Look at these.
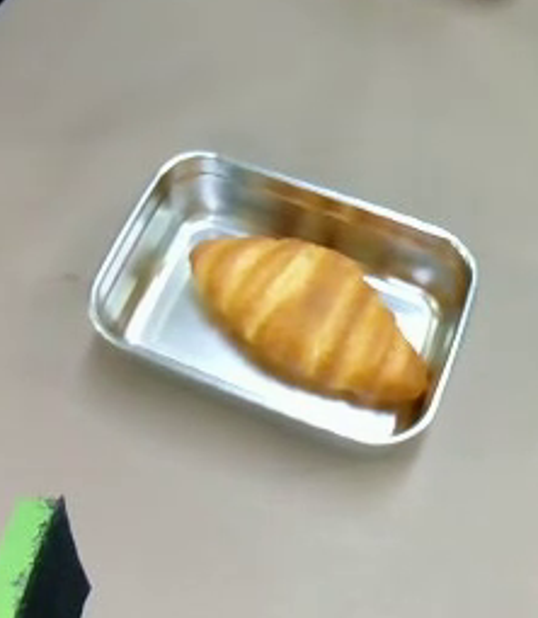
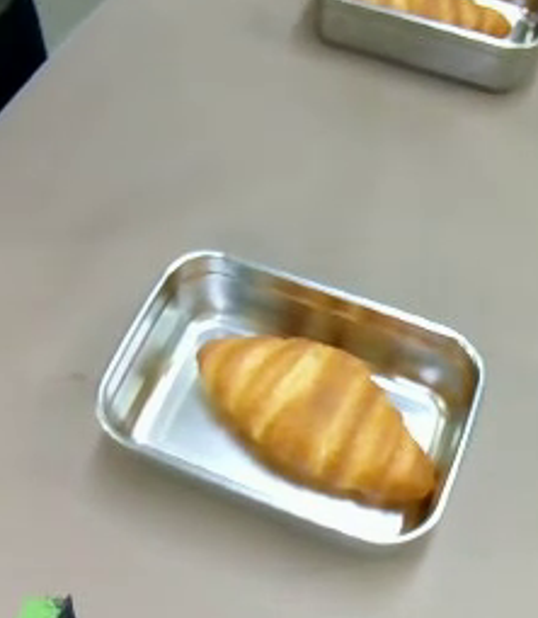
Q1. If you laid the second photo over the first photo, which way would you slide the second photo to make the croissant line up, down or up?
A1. up

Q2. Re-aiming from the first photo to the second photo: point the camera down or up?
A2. up

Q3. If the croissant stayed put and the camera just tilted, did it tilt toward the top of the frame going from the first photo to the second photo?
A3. yes

